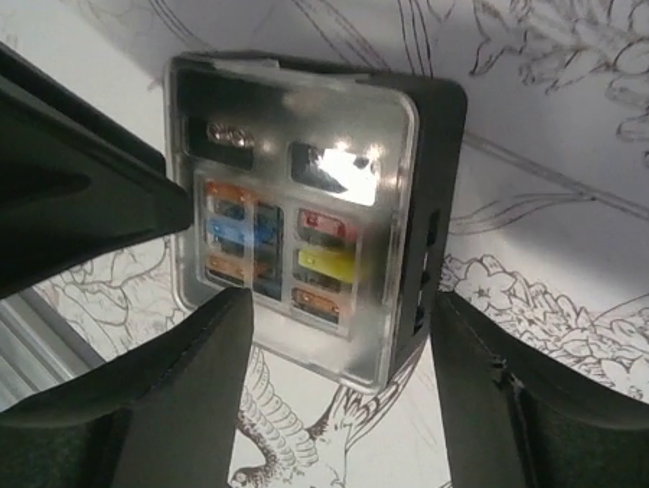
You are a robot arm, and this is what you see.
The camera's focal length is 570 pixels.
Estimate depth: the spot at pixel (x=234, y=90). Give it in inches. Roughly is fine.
6in.
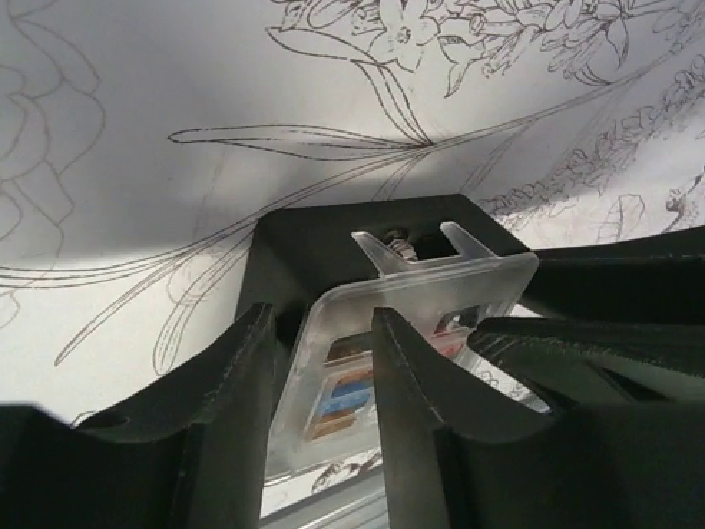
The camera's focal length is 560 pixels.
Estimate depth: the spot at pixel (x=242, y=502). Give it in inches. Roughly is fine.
4in.
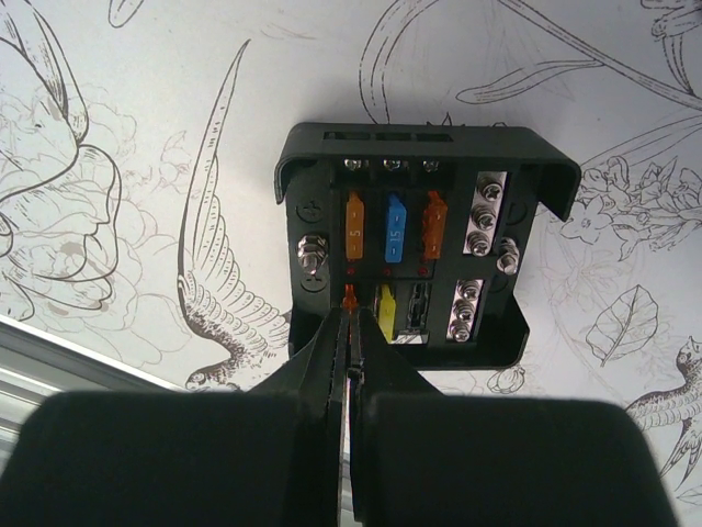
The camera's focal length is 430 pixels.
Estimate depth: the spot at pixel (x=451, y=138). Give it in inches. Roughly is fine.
5in.
